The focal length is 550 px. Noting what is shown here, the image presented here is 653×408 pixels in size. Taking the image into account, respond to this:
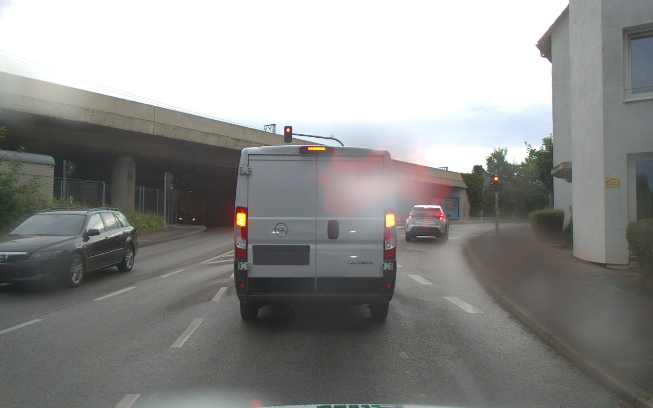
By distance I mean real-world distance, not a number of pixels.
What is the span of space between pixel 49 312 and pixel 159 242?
1555cm

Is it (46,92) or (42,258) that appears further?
(46,92)

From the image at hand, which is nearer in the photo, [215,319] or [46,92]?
[215,319]

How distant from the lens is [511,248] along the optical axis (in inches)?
697

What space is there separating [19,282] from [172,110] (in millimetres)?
27138

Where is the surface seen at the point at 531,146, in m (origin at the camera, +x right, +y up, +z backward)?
(12.25, 3.16, -33.69)

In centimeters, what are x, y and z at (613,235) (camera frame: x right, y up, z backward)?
(636, -75, -1241)

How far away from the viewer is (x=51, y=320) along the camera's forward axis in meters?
7.41

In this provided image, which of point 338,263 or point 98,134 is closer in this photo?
point 338,263

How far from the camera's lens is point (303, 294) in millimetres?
6606

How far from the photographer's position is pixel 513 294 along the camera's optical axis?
9201 mm

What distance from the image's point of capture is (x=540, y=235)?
71.5 ft

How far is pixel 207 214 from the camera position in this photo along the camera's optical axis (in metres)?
73.1

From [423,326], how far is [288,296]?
1.75m

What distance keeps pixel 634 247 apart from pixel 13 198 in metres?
17.6

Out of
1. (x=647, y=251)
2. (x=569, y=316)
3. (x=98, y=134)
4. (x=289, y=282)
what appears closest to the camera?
(x=289, y=282)

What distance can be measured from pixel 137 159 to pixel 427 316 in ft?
112

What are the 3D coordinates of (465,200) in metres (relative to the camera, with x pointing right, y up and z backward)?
(17.74, 0.04, -72.97)

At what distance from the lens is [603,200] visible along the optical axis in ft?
42.1

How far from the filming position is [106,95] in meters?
32.2

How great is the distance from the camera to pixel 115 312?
796cm

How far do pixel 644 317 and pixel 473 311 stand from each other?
2193 mm

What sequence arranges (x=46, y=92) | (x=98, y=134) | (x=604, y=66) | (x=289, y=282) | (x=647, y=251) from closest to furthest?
(x=289, y=282) < (x=647, y=251) < (x=604, y=66) < (x=46, y=92) < (x=98, y=134)
